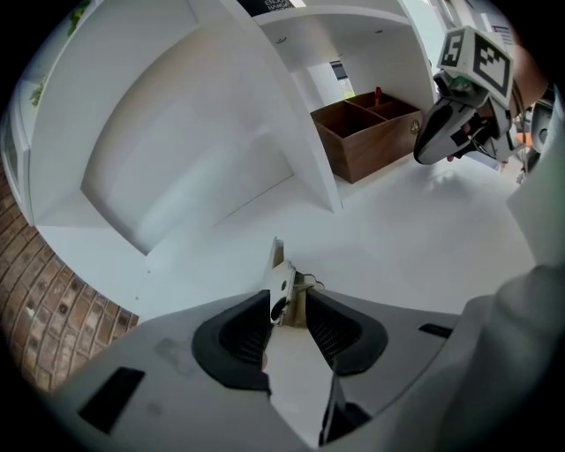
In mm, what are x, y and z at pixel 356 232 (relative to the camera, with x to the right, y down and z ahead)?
(84, 8, 147)

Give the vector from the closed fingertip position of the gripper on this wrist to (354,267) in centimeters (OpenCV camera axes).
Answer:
(6.1, -1.1, 1.1)

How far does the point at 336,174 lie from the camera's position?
225 mm

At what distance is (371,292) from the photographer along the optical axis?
3.87 inches

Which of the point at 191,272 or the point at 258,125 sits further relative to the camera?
the point at 258,125

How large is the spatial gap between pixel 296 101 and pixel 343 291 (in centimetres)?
18.8

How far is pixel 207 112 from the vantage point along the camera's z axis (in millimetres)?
288

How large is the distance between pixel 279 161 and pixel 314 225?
0.24 meters

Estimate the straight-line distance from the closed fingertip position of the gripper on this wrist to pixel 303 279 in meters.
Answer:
0.02

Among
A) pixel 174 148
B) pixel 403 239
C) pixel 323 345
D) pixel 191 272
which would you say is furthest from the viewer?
pixel 174 148

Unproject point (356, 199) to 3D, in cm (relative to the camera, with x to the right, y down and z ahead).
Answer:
(10.3, -3.8, 17.9)

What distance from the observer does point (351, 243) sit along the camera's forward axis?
0.462ft

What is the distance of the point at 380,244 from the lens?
12.2 cm

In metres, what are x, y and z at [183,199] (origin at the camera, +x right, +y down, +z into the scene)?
(-0.359, -0.090, 0.402)

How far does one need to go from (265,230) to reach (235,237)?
81mm

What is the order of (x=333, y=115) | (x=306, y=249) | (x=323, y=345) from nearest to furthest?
(x=323, y=345) → (x=306, y=249) → (x=333, y=115)

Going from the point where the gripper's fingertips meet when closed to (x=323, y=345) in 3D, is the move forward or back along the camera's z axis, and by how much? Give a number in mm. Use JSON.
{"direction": "back", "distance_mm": 40}

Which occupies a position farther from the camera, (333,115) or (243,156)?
(243,156)

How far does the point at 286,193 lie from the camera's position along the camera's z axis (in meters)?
0.29

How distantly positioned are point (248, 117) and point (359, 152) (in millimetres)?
349

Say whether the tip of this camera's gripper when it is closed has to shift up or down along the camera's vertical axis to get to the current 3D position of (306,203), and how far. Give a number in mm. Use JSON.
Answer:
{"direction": "up", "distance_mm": 93}

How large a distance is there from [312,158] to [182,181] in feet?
1.45

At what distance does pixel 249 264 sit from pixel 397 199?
23.0 centimetres

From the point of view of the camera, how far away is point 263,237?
22.8cm

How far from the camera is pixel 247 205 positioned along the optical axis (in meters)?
0.36

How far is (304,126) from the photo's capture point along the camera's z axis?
11.7 centimetres

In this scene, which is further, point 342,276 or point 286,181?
point 286,181
